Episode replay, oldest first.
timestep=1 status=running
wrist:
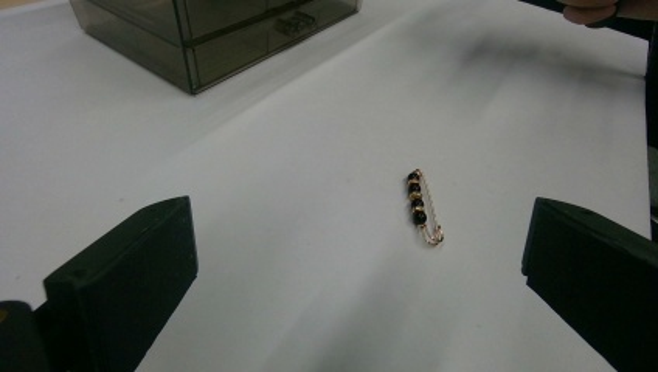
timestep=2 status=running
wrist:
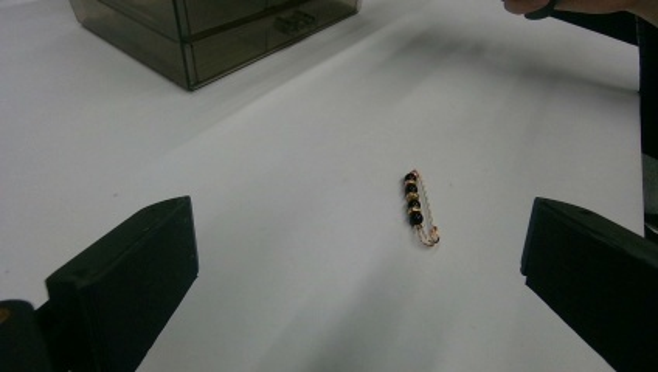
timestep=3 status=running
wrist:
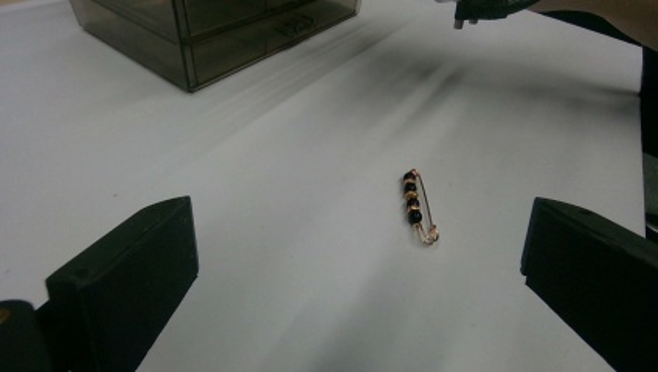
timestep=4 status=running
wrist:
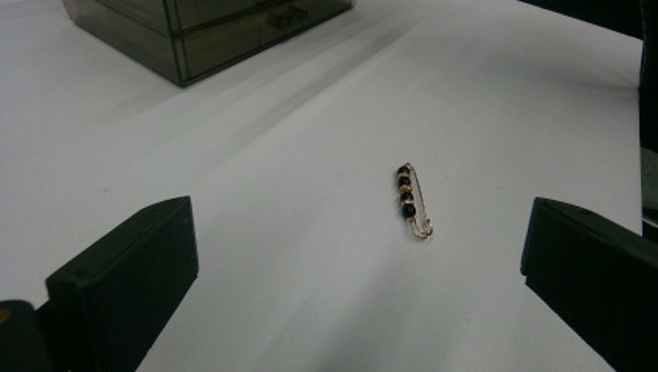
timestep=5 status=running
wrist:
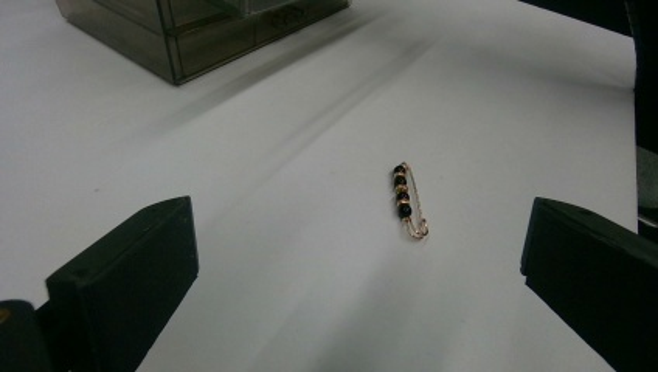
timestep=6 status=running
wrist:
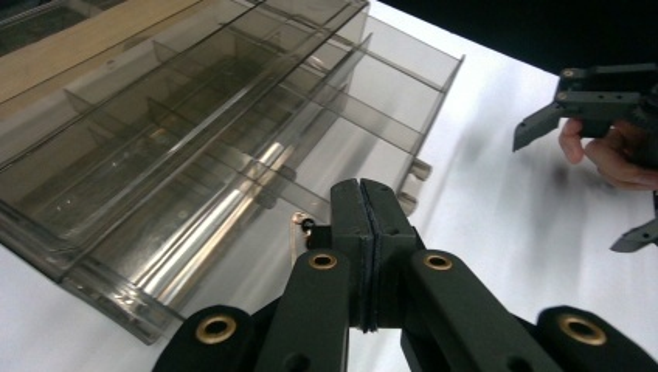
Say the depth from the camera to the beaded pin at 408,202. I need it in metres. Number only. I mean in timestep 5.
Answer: 0.189
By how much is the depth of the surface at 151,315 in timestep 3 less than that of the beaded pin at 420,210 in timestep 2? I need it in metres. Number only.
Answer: 0.123
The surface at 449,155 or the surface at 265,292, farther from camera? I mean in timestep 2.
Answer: surface at 449,155
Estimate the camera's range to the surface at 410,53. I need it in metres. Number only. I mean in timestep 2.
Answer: 0.331
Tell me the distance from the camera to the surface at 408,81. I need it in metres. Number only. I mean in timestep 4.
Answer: 0.289
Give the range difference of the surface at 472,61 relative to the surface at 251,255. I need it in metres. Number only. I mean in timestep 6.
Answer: 0.179
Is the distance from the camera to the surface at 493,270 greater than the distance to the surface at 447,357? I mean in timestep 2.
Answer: Yes.
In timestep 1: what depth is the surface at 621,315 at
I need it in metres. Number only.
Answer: 0.065
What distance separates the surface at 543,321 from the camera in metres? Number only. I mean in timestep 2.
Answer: 0.167
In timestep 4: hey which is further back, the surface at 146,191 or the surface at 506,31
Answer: surface at 506,31
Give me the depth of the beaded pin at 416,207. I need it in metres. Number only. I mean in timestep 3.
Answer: 0.193
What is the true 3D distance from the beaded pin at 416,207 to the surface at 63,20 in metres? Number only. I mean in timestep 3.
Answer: 0.326
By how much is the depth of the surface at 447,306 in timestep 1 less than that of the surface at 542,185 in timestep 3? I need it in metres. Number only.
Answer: 0.068
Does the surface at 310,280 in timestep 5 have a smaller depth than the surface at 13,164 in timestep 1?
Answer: Yes.
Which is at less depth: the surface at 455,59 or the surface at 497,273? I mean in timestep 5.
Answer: surface at 497,273
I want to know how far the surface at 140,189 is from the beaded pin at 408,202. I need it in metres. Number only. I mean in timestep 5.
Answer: 0.145
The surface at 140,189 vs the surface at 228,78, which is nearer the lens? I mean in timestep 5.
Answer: surface at 140,189
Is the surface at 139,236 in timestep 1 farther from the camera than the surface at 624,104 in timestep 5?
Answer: No.
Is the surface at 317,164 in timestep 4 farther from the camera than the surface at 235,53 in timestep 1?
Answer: No.
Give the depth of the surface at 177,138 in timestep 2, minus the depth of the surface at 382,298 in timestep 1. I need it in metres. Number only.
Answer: 0.047
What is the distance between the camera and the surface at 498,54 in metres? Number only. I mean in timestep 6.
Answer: 0.425
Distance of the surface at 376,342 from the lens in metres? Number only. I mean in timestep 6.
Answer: 0.207
